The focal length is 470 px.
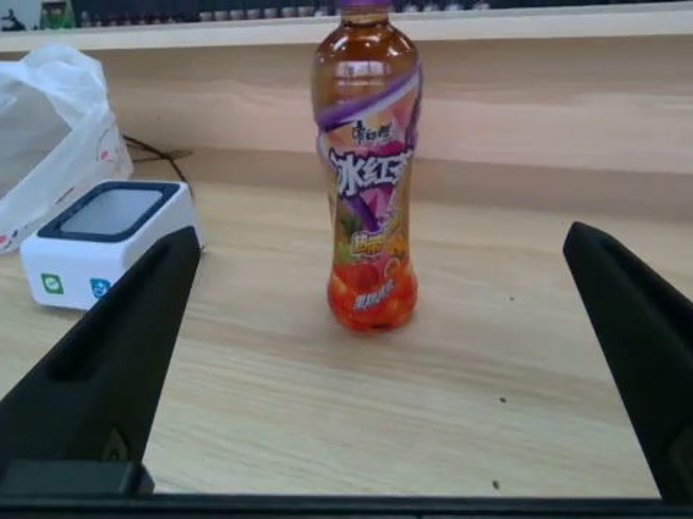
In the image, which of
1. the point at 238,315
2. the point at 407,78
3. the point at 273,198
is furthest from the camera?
the point at 273,198

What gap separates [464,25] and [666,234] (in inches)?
10.21

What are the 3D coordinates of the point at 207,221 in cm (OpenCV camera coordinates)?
(-13.3, -3.6, 45.3)

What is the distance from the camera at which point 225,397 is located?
0.841 ft

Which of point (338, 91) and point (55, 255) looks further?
point (55, 255)

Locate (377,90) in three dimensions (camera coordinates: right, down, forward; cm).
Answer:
(1.4, -7.8, 21.9)

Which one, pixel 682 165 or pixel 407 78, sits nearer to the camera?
pixel 407 78

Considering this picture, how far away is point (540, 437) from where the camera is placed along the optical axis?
0.22 meters

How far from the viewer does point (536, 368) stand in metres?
0.25

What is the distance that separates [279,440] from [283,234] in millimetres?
213

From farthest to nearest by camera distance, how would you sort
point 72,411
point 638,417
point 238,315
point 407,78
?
point 238,315 > point 407,78 > point 638,417 > point 72,411

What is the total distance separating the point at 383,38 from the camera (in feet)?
0.72

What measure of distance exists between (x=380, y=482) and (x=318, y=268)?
0.585 ft

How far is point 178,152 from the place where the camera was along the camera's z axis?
0.69 m

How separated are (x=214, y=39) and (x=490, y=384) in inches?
18.89

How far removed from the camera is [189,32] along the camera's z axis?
53.9 cm

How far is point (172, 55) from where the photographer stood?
642 mm

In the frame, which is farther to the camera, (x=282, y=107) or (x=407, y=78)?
(x=282, y=107)

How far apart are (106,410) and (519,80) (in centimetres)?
55.9

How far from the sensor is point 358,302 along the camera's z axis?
28.8 cm

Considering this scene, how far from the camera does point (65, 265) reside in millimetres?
329

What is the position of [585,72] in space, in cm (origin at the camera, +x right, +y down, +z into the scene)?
(25.5, -20.0, 50.2)
